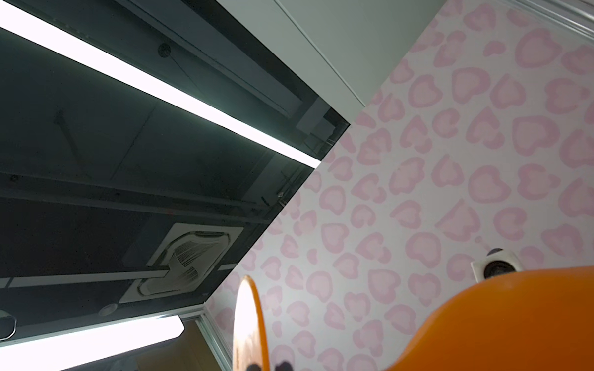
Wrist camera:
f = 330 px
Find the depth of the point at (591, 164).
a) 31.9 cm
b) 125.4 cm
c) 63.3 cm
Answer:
c)
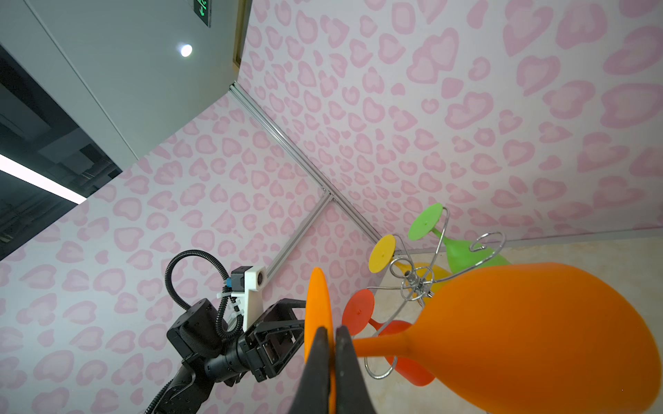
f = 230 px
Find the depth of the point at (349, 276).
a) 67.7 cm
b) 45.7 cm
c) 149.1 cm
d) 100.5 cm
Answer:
d)
